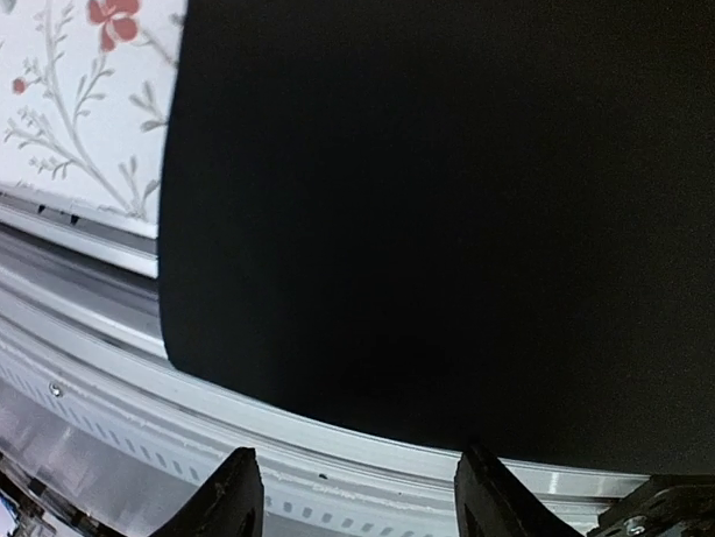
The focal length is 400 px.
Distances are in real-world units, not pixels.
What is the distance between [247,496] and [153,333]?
0.073m

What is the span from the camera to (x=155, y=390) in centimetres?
14.9

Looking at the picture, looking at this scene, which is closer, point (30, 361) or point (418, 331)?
point (418, 331)

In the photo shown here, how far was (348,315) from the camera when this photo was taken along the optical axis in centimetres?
9.6

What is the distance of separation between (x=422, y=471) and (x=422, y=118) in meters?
0.130

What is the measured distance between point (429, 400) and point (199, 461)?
137 millimetres

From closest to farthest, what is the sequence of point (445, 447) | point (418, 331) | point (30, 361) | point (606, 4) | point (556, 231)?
point (606, 4) < point (556, 231) < point (418, 331) < point (445, 447) < point (30, 361)

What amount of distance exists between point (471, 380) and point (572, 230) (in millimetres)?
48

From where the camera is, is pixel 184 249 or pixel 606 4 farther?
pixel 184 249

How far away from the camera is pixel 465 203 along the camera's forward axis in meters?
0.076

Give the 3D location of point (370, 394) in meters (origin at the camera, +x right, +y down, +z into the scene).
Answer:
(0.004, 0.036, 0.110)

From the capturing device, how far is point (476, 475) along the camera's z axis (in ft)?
0.265

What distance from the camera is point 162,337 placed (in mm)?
117

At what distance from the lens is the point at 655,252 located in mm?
71

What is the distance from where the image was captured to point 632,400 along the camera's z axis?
9.3 cm

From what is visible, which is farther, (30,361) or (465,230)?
(30,361)

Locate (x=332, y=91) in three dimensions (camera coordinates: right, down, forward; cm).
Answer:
(-0.5, -3.3, 6.9)

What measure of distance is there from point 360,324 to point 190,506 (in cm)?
5.8

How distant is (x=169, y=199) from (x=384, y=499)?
152mm

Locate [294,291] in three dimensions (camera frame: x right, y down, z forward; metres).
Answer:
(-0.015, 0.006, 0.096)

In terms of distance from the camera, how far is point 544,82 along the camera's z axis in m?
0.061

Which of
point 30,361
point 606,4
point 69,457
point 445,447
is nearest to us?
point 606,4

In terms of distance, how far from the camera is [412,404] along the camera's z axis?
0.359ft
